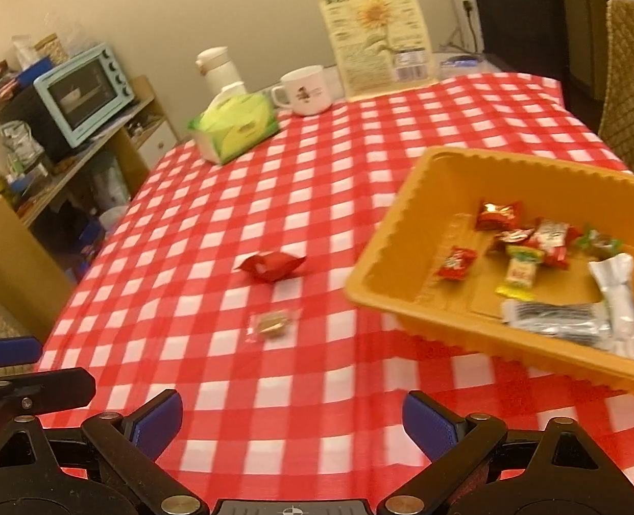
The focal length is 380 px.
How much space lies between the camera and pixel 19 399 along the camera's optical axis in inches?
4.55

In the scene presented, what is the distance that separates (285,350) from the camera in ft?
1.027

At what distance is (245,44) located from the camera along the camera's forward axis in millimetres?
1270

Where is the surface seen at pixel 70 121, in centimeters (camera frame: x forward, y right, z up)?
(103.7, -81.4, 49.0)

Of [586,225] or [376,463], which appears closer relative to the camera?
[376,463]

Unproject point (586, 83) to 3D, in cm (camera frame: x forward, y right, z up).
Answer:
(211.8, 201.9, 136.8)

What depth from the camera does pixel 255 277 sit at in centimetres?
39.4

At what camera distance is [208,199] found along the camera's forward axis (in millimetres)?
559

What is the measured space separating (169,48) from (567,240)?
1.499 meters

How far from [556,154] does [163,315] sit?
52.1 centimetres

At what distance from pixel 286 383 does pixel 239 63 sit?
136.9cm

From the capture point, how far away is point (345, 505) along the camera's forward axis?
0.053 meters

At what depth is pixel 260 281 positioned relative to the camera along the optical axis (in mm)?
387

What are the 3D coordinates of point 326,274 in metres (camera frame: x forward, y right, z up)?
(0.366, 0.009, -0.016)

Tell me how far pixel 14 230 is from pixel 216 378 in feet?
2.669

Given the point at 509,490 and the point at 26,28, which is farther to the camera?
the point at 26,28

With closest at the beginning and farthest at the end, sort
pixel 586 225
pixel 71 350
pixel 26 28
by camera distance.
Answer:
pixel 586 225 < pixel 71 350 < pixel 26 28

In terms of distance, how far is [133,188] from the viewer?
4.337 ft

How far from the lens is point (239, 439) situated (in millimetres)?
260

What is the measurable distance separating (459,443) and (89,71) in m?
1.568

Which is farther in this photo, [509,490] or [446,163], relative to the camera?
[446,163]

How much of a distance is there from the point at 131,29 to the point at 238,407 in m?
1.527

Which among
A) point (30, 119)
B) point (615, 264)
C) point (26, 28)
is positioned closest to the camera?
point (615, 264)
